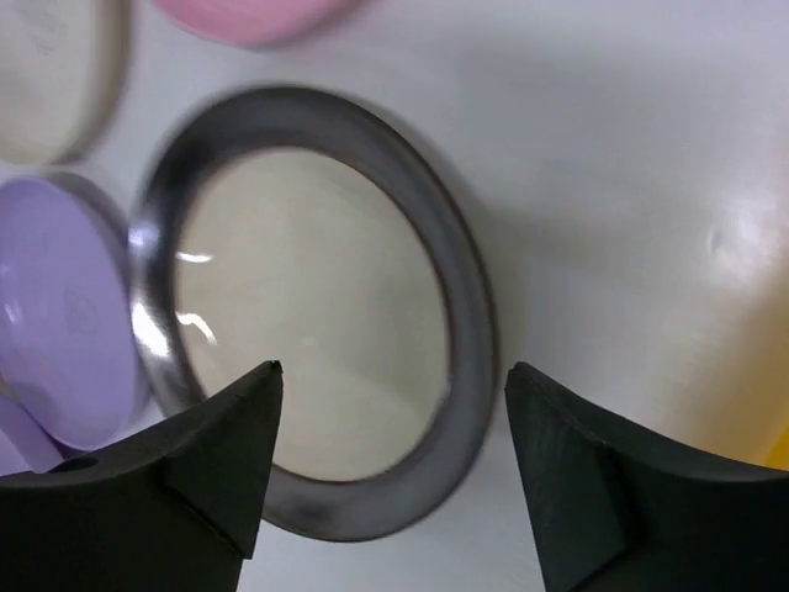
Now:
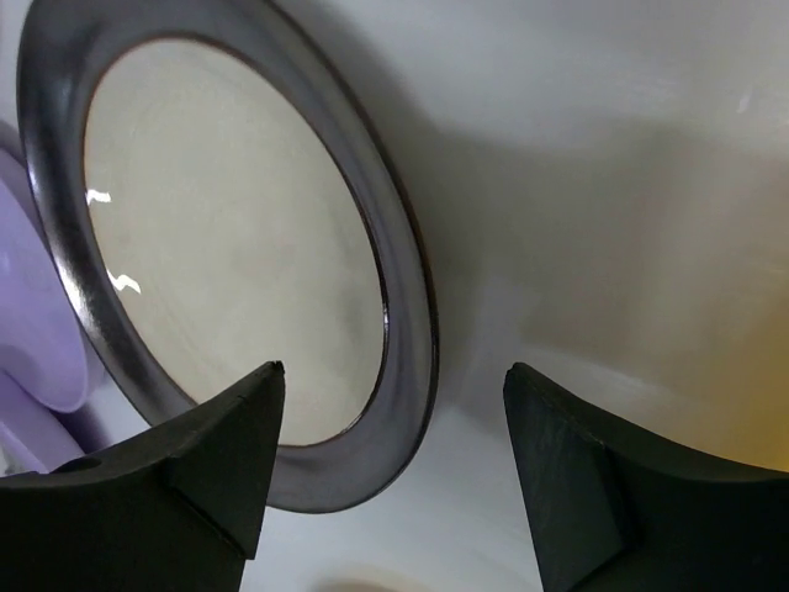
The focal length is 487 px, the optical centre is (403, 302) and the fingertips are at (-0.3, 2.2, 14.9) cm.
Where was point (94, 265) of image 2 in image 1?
[171, 312]
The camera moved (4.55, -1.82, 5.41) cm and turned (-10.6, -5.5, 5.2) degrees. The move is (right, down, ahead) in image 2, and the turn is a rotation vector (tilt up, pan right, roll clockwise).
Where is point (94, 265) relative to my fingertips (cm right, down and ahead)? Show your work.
Match in image 1: (171, 312)
Lens distortion: small
Without the rotation = (171, 312) rotated by (10.6, 5.5, -5.2) degrees = (222, 241)
Parallax in x = 222 - 94 = 128 px
Pixels from centre = 222 - 403 = -181 px
Depth = (focal length · move right - pixels from centre · move ahead) / parallax = (487 · 4.55 - (-181) · 5.41) / 128 = (2215.85 - (-979.21)) / 128 = 3195.06 / 128 = 25.0 cm
Right of the camera ≈ -16.1 cm
Down from the camera ≈ -1.9 cm
From the fingertips = (right, down, depth) - fingertips = (-16.1, -1.9, 25.0) - (-0.3, 2.2, 14.9) = (-15.8, -4.1, 10.1) cm
If I closed now, would that point be between the fingertips? no
